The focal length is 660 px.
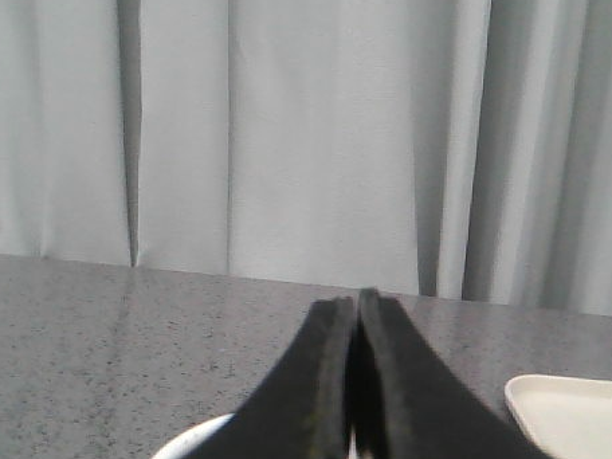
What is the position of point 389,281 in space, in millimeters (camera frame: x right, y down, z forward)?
(83, 51, 652)

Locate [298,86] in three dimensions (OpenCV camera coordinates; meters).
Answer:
(-0.007, -0.137, 0.625)

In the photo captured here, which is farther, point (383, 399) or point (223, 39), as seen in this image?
point (223, 39)

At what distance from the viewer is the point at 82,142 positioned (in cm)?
62.4

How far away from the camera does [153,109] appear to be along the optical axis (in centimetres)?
61.0

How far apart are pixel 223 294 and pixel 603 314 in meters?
0.380

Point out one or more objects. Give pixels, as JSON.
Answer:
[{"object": "mug", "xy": [176, 448]}]

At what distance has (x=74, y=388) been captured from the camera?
16.02 inches

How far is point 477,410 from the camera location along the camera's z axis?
80 mm

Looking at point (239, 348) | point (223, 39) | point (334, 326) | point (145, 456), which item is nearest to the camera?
point (334, 326)

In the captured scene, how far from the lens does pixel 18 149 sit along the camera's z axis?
0.639 meters

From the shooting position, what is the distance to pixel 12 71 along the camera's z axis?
62.6cm

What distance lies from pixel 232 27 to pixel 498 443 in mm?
590

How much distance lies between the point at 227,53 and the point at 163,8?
0.067m

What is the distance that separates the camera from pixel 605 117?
2.071 ft

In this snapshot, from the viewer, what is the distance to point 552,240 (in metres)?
0.679

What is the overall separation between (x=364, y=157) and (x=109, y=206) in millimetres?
245

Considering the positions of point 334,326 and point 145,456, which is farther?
point 145,456
